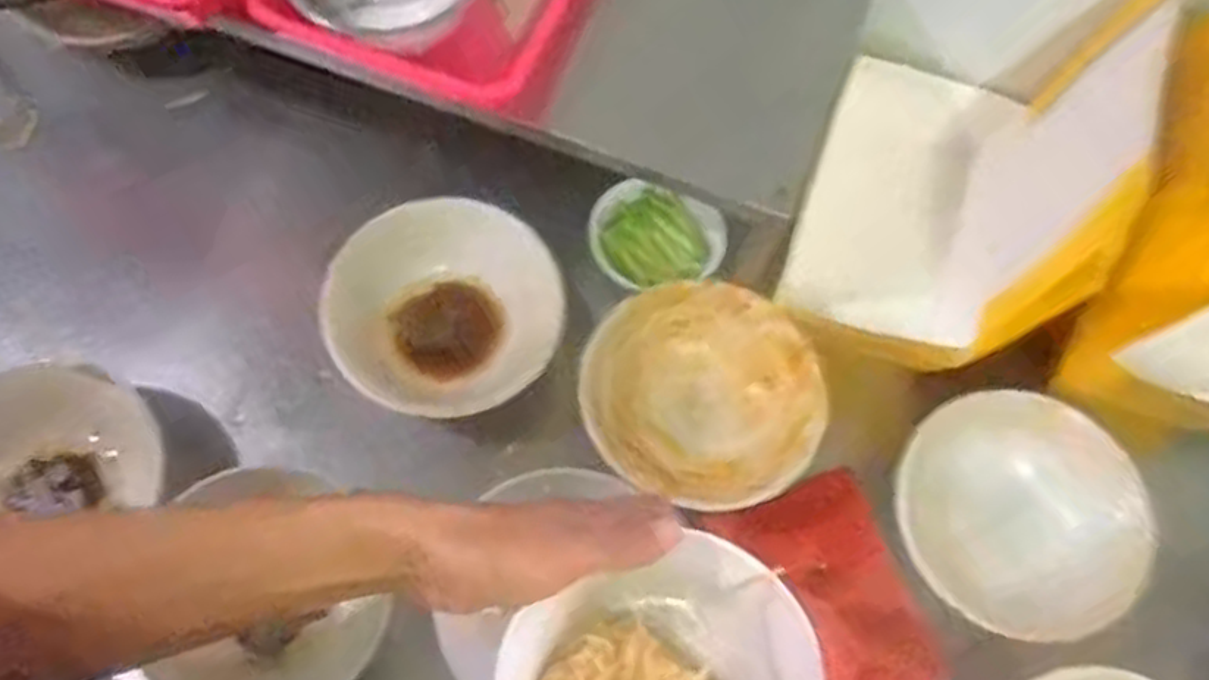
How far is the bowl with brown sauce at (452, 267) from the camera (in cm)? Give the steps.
Endpoints: (317, 313), (567, 313)
Real size ≈ 17.5 cm
Size in the image = 567 − 317 = 250 px
Focal length ≈ 960 px
Depth = focal length × real size ÷ size in the image = 960 × 17.5 ÷ 250 = 67.2 cm
